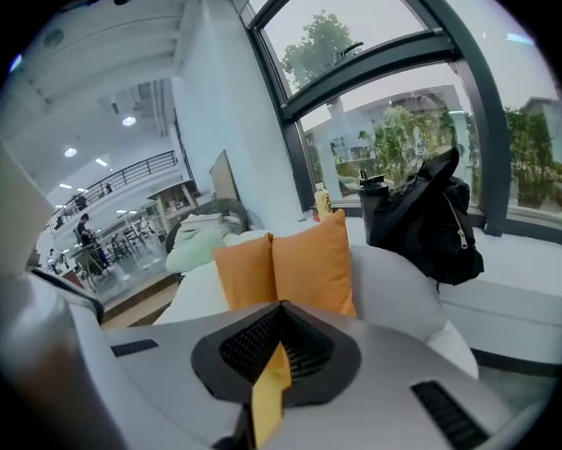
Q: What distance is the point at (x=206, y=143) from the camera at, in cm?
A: Depth: 115.1 cm.
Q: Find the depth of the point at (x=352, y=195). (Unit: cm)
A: Roughly 72.8 cm from the viewpoint.
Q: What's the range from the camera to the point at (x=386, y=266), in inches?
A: Roughly 9.1 in from the viewpoint.
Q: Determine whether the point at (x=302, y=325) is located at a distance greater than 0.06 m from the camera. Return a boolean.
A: True
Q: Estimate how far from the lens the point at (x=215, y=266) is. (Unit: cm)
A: 47.7 cm, roughly.
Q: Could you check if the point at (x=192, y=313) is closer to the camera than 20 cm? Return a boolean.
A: False
